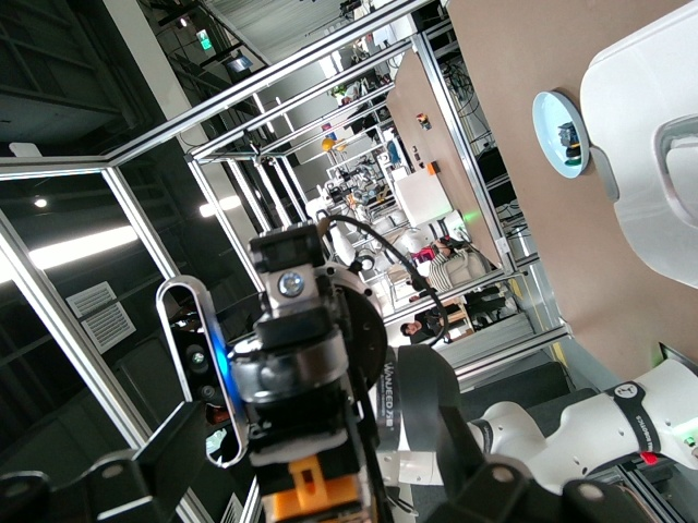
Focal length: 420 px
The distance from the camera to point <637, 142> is 38.0cm.
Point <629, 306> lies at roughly 89.0cm from the camera.
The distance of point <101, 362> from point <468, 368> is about 113.4cm.
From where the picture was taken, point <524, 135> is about 104.9cm away.
